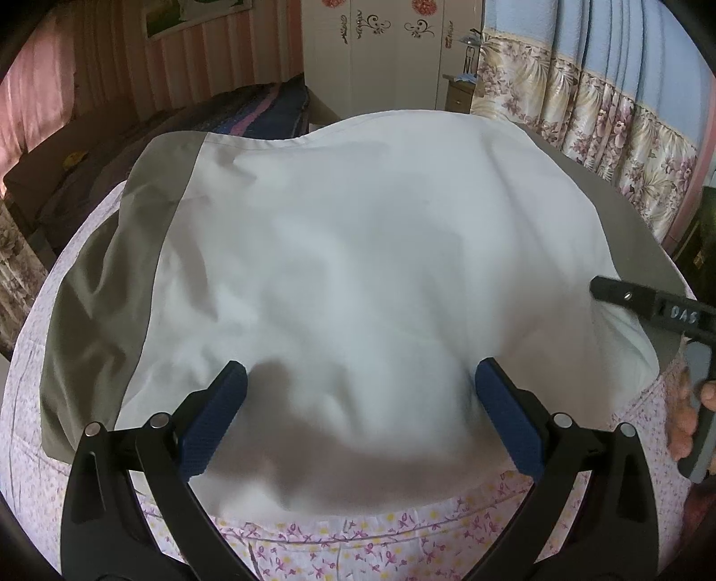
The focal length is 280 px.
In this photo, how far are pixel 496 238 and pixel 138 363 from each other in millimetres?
231

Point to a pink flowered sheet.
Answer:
(358, 541)

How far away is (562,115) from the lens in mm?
364

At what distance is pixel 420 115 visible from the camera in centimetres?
23.7

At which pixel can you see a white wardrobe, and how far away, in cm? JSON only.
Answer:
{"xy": [389, 54], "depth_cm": 172.5}

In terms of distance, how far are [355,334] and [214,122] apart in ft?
5.444

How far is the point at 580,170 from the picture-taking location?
0.717 ft

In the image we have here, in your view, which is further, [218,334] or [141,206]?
[141,206]

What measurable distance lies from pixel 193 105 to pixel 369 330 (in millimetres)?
2889

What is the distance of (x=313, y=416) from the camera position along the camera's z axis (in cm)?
11.1

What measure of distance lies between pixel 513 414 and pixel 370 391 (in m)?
0.063

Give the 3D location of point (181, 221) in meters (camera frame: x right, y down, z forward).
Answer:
(-0.135, -0.050, 0.176)

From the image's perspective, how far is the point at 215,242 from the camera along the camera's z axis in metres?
0.175

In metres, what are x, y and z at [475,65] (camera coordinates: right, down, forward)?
(1.032, -1.956, 1.684)

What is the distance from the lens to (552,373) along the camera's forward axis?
12.1 cm

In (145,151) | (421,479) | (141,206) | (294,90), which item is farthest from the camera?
(294,90)

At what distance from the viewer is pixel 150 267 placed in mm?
146

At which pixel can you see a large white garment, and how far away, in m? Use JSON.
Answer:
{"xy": [381, 246], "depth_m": 0.163}

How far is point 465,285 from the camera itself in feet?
0.484

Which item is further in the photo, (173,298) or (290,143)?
(290,143)
